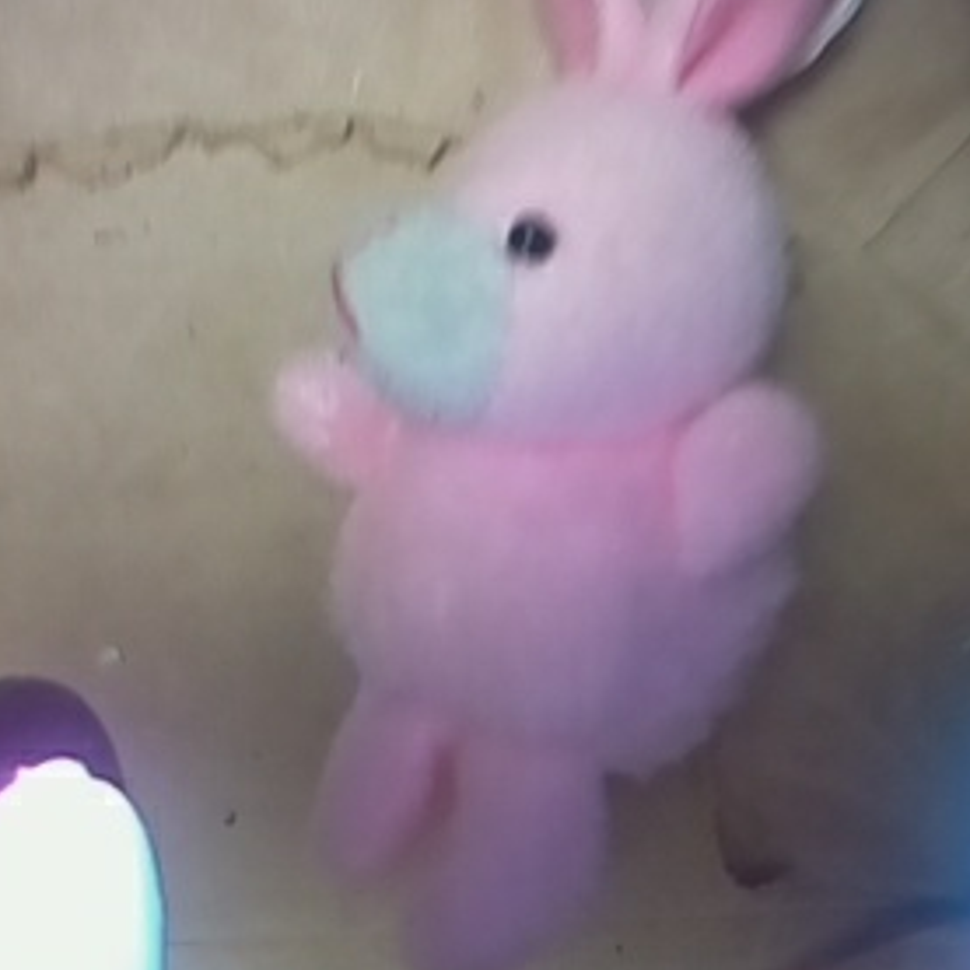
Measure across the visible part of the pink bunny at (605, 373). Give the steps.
Actual size ≈ 3.7 cm
Edge pixels: (345, 348), (777, 391)
Size in the image = √((777 − 345)² + (391 − 348)²) = 434 px
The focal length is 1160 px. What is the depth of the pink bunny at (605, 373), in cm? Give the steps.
Distance from the camera = focal length × actual size / size in the image = 1160 × 3.7 / 434 = 9.9 cm
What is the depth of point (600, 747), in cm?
10.1
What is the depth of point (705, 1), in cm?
10.7
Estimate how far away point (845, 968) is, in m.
0.127
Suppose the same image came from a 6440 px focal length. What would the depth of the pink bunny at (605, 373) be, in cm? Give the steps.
Distance from the camera = focal length × actual size / size in the image = 6440 × 3.7 / 434 = 54.9 cm
